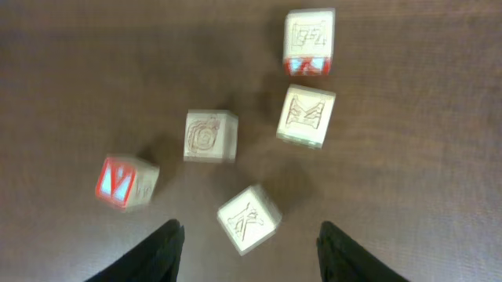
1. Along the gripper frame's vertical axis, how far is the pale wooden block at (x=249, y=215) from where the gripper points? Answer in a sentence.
In the gripper frame, the vertical correction needed to align with the pale wooden block at (x=249, y=215) is 4.1 cm down.
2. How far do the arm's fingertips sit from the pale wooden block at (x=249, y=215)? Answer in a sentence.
The pale wooden block at (x=249, y=215) lies roughly 7.0 cm from the fingertips.
